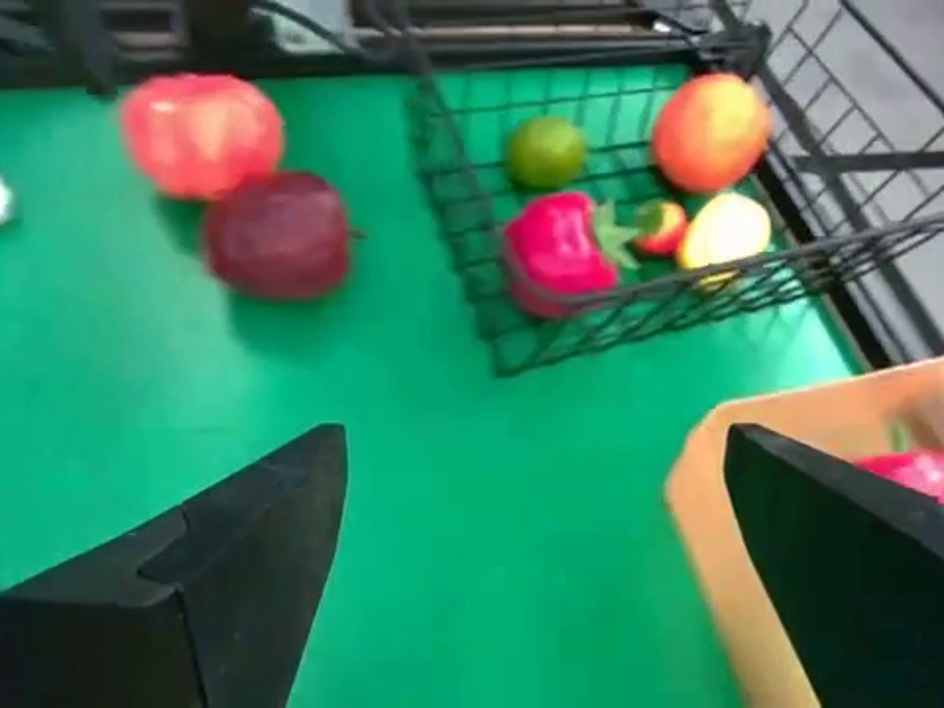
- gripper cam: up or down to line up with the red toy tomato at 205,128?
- up
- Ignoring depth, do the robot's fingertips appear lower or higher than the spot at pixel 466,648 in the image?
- higher
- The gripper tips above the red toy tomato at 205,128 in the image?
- no
